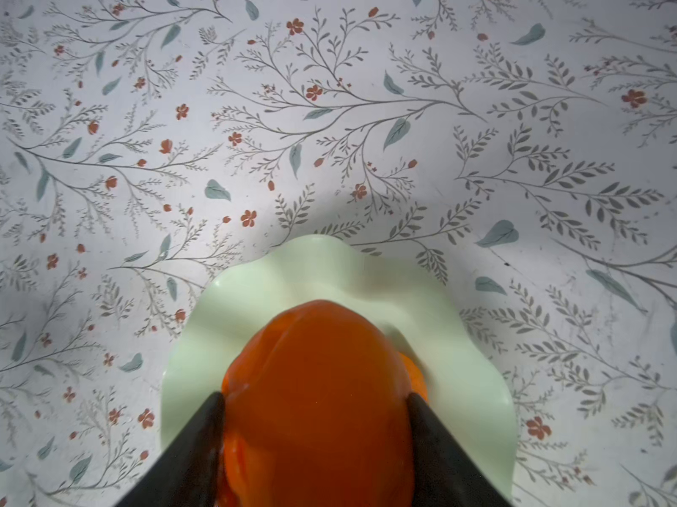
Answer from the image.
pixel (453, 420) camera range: 7.7 in.
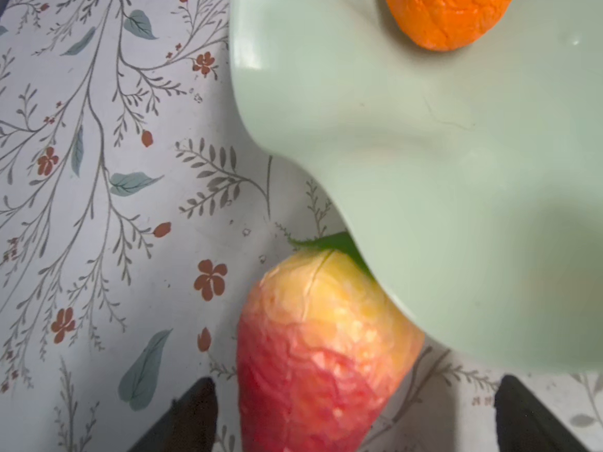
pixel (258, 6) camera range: 4.1 in.
